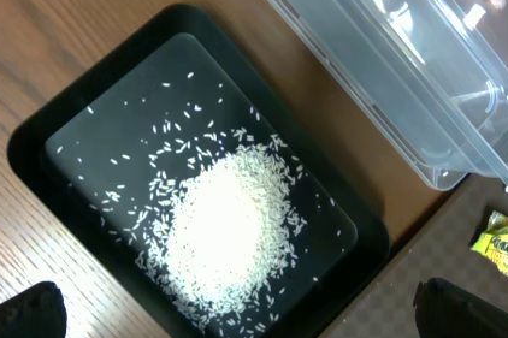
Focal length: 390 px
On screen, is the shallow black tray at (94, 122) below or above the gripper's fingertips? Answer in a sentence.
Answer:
In the image, the shallow black tray at (94, 122) is above the gripper's fingertips.
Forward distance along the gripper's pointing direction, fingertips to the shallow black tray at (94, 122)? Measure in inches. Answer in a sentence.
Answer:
The remaining forward travel before the fingers are even with the shallow black tray is 9.3 inches.
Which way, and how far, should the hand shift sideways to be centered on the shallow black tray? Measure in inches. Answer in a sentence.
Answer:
The sideways correction needed to align the end effector with the shallow black tray is 4.7 inches left.
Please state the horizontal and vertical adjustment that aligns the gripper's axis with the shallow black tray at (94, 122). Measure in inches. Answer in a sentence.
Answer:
To line the gripper up with the shallow black tray at (94, 122) in its own frame, it should move 4.7 inches left and 1.6 inches down.
